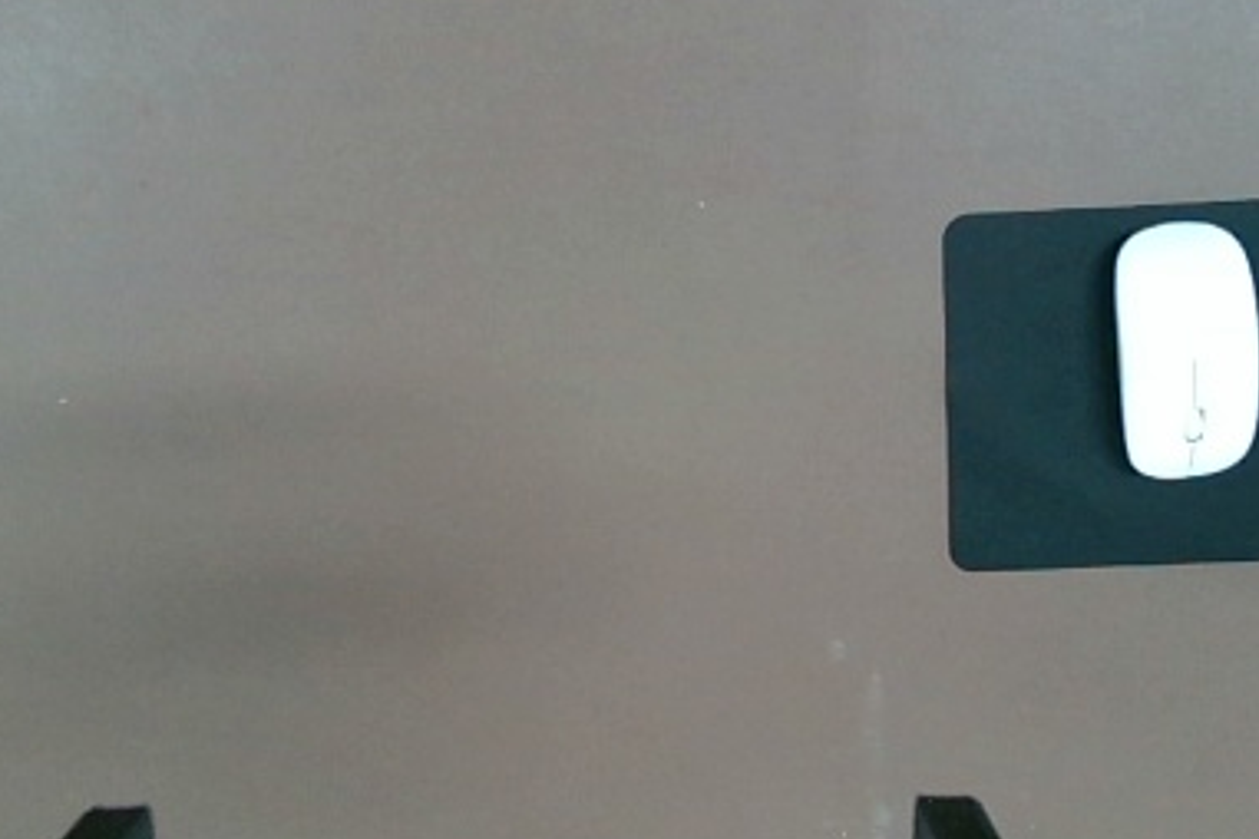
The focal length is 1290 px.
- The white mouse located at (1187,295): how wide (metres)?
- It's about 0.058 m across.
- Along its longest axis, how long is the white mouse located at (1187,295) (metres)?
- Around 0.110 m long.
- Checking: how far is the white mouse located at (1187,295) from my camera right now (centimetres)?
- Close to 53.6 cm.
